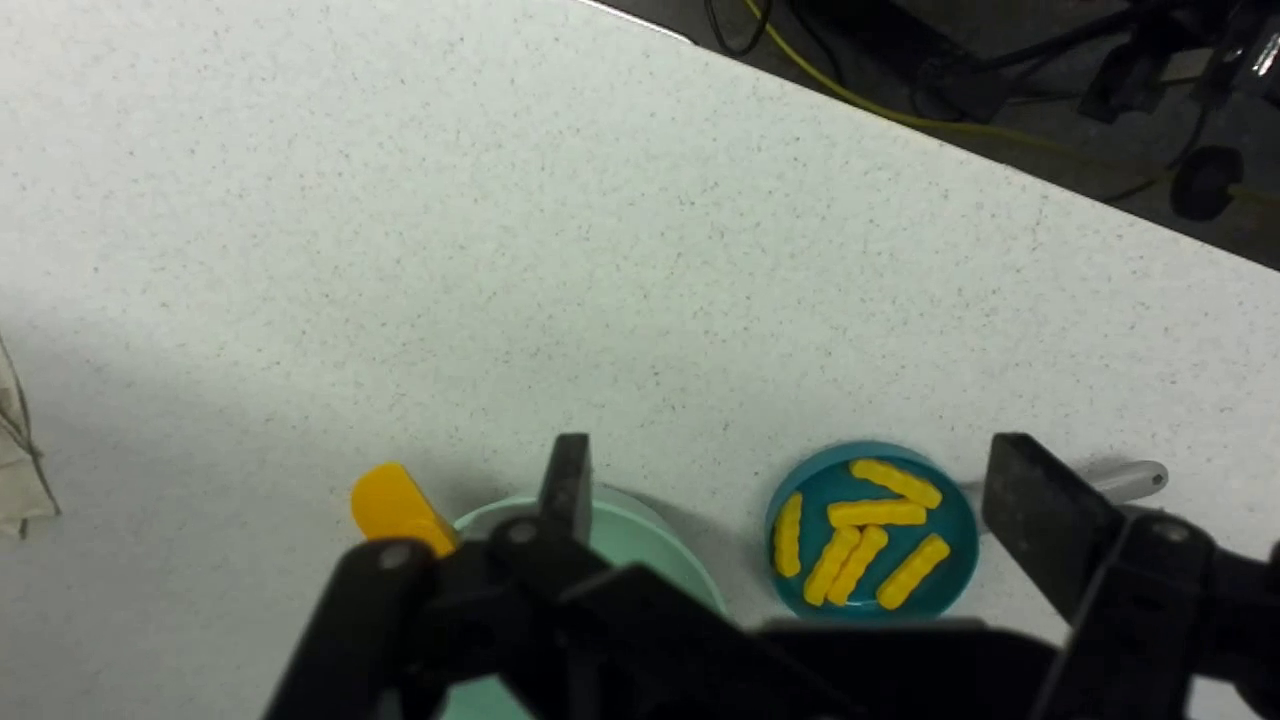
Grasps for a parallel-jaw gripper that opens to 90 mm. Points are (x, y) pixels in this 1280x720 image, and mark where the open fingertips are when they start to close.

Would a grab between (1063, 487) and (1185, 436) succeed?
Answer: Yes

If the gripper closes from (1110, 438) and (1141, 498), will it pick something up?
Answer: Yes

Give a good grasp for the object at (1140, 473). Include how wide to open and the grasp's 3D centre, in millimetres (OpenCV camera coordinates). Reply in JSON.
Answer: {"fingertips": [[1087, 495], [1161, 436]], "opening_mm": 48, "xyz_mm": [259, 56, 396]}

